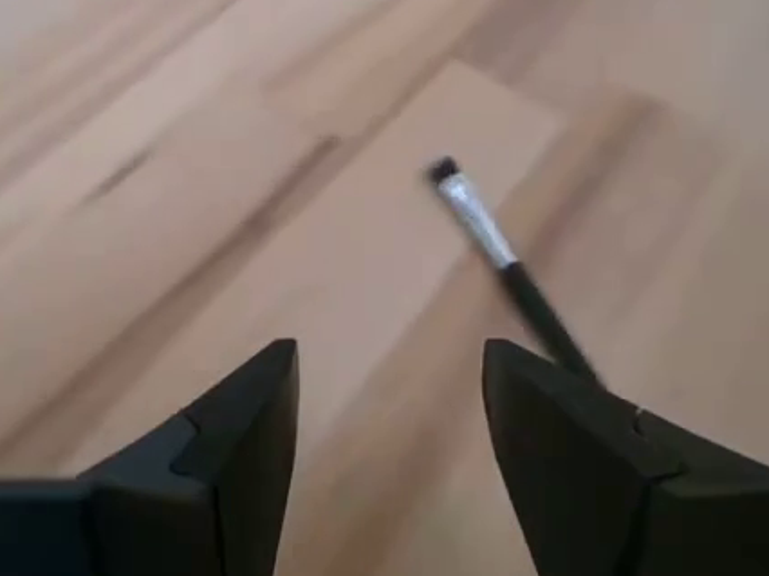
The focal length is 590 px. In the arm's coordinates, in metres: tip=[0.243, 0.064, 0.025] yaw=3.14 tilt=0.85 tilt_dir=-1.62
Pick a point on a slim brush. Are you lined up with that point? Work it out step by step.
Slim brush: pixel (502, 262)
Spot straight below the gripper: (374, 417)
Gap right in the image ≈ 0.037 m
Gap up in the image ≈ 0.042 m
Image right, in the arm's axes = (cos(yaw), sin(yaw)) = (cos(3.14), sin(3.14)) = (-1.000, 0.002)
Image up, in the arm's axes = (-sin(yaw), cos(yaw)) = (-0.002, -1.000)
Move = gap right × image right + gap up × image up = 0.037 × (-1.000, 0.002) + 0.042 × (-0.002, -1.000) = (-0.037, -0.042) m
Target = tip + move = (0.243, 0.064) + (-0.037, -0.042) = (0.206, 0.022) m
Distance to move = √((-0.037)² + (-0.042)²) = 0.056 m
Lined up (within 0.02 m)? 0.056 ≥ 0.02, so no
